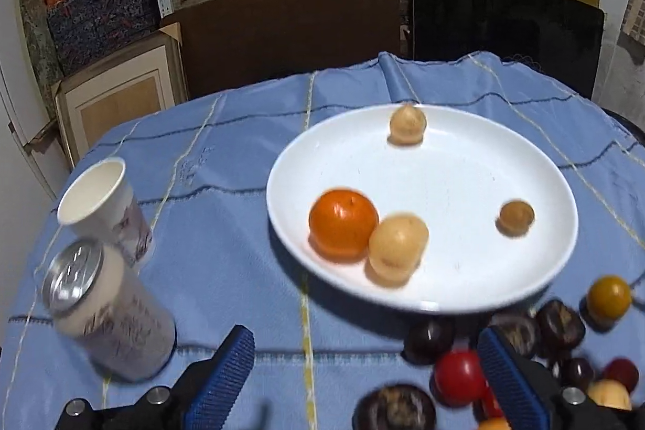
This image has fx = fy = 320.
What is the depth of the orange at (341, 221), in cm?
21.0
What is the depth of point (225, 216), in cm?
26.8
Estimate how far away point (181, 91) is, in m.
0.94
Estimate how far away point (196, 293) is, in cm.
21.8
